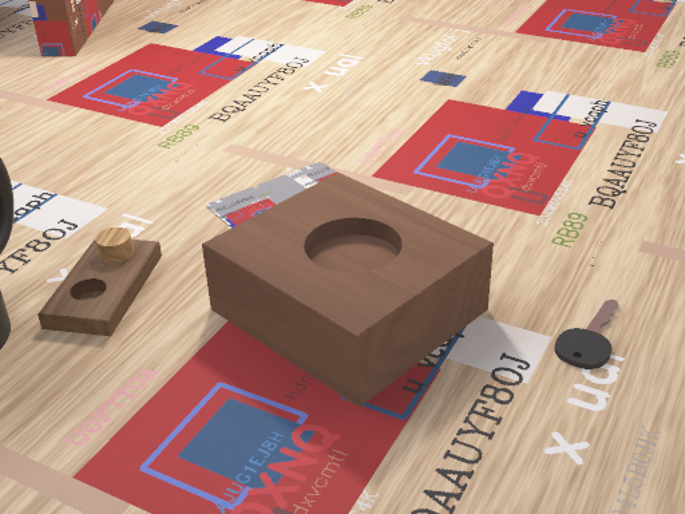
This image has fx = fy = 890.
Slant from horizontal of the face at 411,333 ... 90°
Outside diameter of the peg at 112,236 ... 1.8 centimeters
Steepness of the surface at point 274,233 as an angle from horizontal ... 0°
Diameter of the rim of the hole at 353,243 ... 4.7 centimeters
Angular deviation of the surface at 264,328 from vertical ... 0°
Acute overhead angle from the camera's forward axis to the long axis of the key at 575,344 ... 35°
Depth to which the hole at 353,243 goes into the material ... 1.0 centimeters
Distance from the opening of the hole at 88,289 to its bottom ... 0.8 centimeters
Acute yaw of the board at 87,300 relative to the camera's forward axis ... 12°
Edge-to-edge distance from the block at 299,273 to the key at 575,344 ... 3.9 centimeters
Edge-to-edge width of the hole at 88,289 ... 1.8 centimeters
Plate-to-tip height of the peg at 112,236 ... 1.1 centimeters
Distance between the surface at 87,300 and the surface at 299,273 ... 11.5 centimeters
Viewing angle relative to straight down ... 55°
